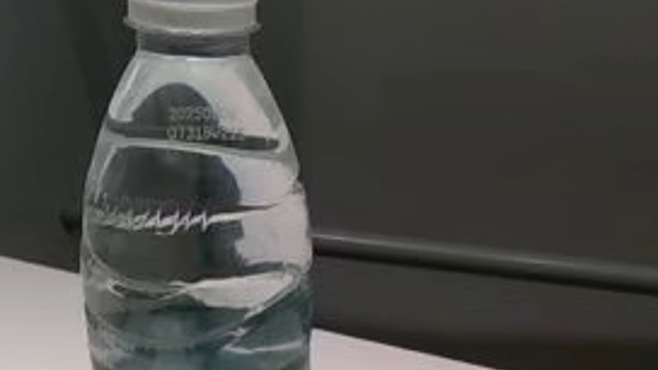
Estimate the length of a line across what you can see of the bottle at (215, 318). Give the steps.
True span ~ 5.4 cm
Edge pixels: (88, 318), (308, 318)
Span in pixels = 308 - 88 = 220 px
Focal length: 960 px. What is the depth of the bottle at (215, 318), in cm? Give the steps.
Distance from the camera = focal length * true span / span in pixels = 960 * 5.4 / 220 = 23.6 cm
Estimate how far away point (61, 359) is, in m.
0.51
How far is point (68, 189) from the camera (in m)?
0.82
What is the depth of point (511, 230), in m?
1.01
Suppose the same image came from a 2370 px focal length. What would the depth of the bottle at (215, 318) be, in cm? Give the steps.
Distance from the camera = focal length * true span / span in pixels = 2370 * 5.4 / 220 = 58.2 cm
